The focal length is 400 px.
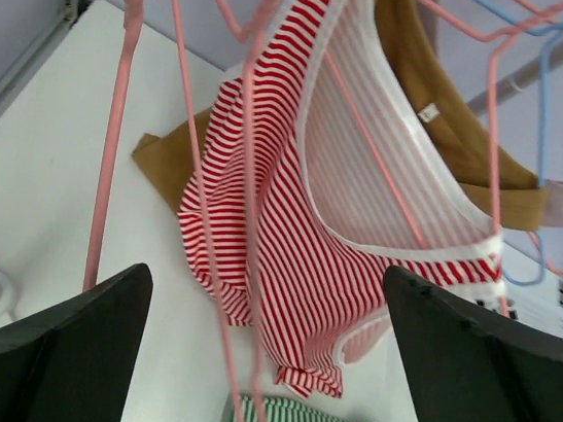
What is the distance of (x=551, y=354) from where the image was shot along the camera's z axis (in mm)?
68

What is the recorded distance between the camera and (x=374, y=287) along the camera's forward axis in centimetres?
37.9

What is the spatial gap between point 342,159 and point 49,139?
1.298 feet

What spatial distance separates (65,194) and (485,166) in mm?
485

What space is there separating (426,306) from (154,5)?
0.67 m

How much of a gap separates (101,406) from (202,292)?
452mm

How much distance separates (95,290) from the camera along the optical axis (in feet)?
0.36

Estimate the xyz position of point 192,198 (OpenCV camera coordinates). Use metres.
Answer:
(-0.104, -0.015, 0.470)

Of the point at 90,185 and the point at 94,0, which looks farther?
the point at 94,0

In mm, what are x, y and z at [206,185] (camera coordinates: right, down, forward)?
(-85, -28, 455)

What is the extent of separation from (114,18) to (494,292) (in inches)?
25.77

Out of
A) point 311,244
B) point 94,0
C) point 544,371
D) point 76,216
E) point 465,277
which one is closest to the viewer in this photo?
point 544,371

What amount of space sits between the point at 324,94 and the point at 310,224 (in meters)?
0.13

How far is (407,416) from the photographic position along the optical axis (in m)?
0.63

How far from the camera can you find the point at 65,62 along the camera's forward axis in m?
0.57

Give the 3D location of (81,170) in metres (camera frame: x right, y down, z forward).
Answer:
(-0.266, -0.054, 0.530)

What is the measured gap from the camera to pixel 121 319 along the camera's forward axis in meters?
0.12

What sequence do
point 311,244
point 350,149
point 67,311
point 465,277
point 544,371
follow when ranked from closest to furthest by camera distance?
point 544,371
point 67,311
point 465,277
point 350,149
point 311,244

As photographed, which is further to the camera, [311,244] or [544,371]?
[311,244]

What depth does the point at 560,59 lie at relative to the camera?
1.220ft

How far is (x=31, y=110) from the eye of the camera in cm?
52.7

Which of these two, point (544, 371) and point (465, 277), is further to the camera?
point (465, 277)

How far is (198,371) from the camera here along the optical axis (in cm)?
50.9
